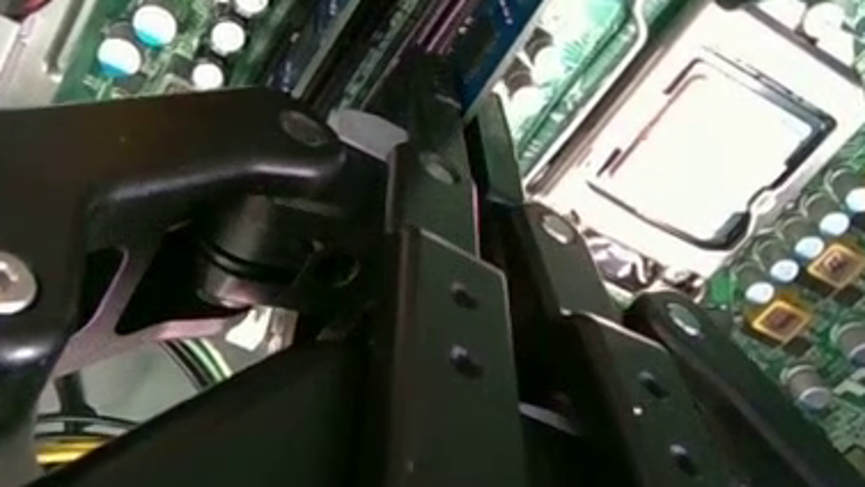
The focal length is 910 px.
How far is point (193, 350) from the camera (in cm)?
20.9
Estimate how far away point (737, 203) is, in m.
0.19
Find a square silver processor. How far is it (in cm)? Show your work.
Pixel: (710, 134)
Opposite edges: (611, 238), (801, 38)
Size in the image = √((801 - 611)² + (238 - 38)²) = 276 px
True size ≈ 5.4 cm
Depth = focal length · true size / size in the image = 910 · 5.4 / 276 = 17.8 cm
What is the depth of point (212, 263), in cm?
11.1
